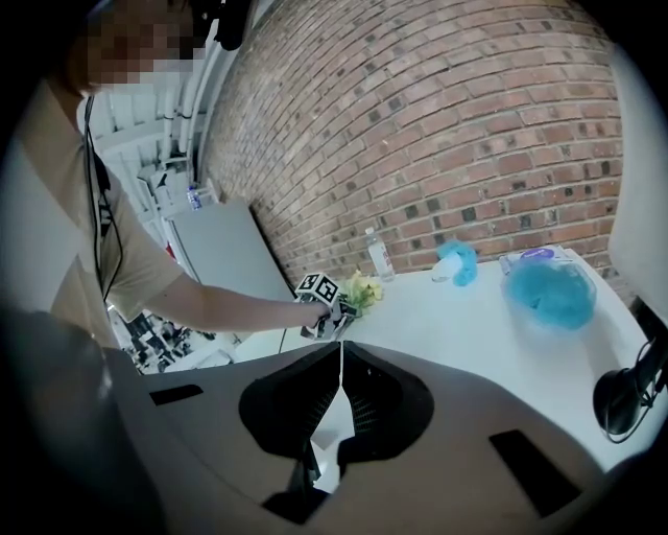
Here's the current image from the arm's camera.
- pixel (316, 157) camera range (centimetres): 60
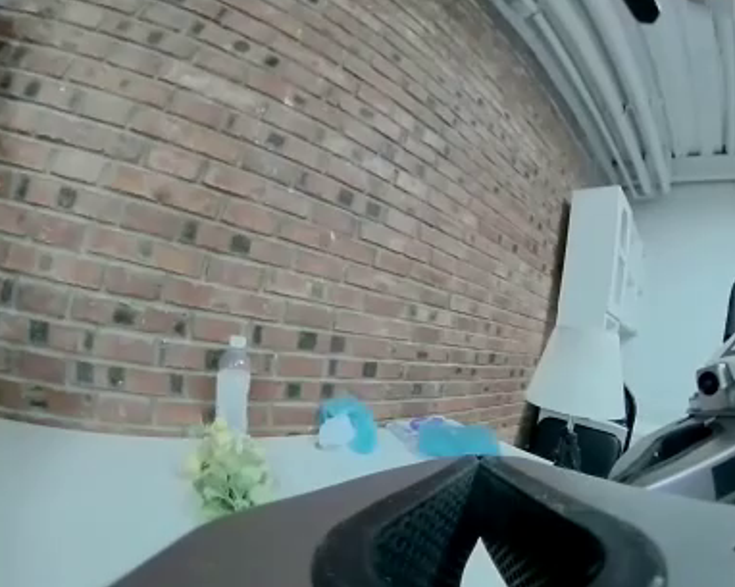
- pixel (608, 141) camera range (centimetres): 137
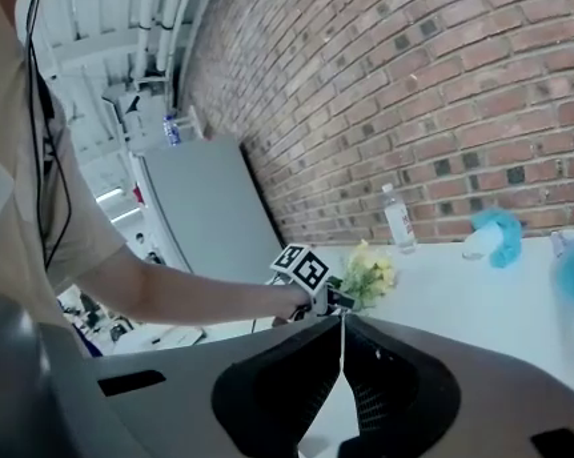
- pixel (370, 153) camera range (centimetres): 57
